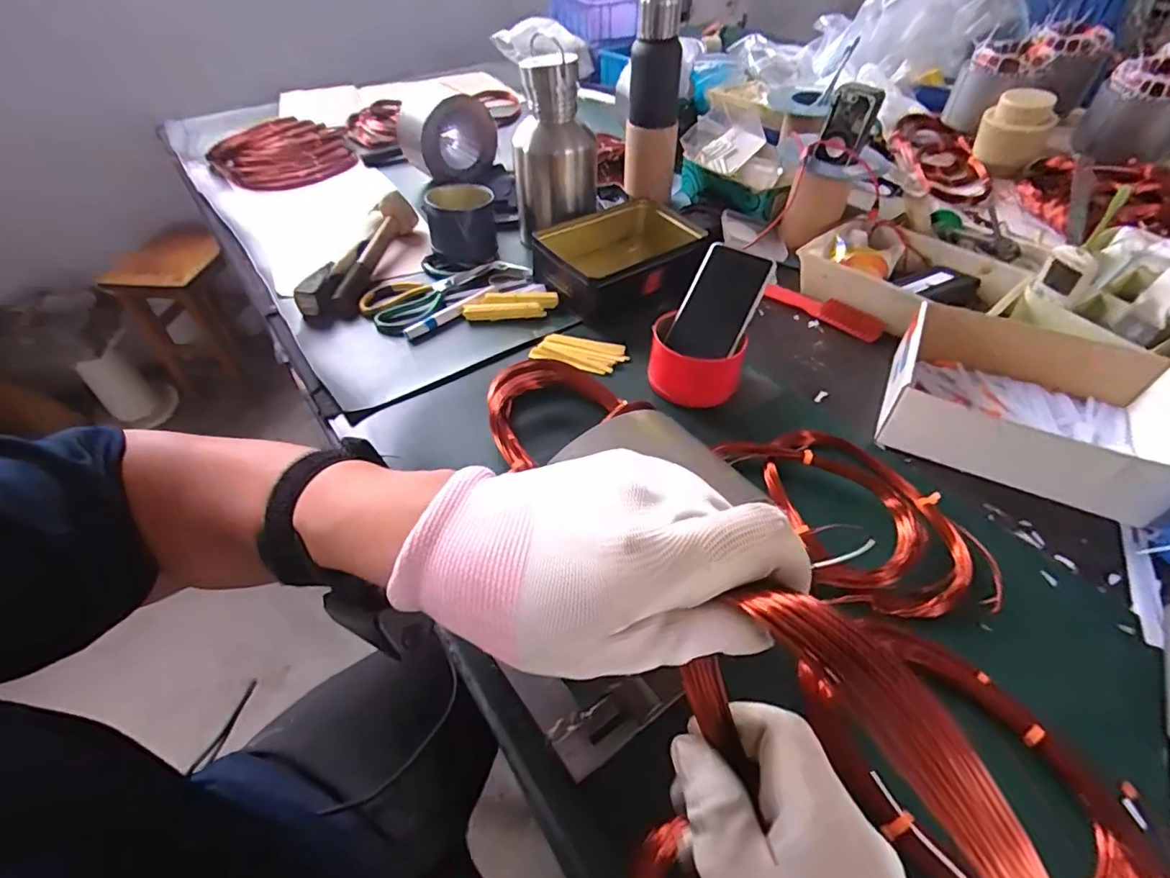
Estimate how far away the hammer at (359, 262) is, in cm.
80.4
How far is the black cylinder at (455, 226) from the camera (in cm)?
81.7
